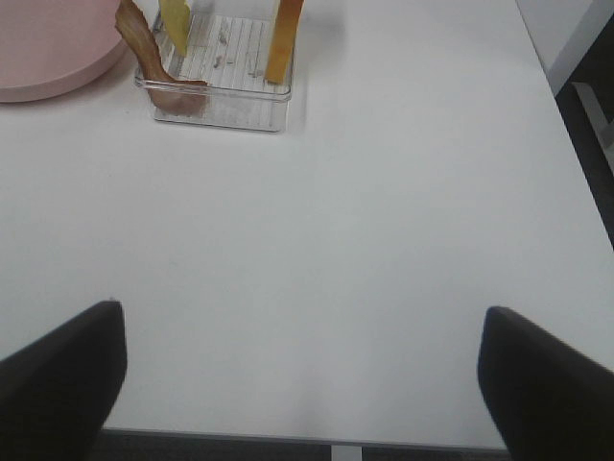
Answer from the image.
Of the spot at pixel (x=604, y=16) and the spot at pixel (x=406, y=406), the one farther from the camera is the spot at pixel (x=604, y=16).
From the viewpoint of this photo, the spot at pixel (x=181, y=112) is 43.4 centimetres away.
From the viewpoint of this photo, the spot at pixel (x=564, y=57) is 52.8 centimetres away.
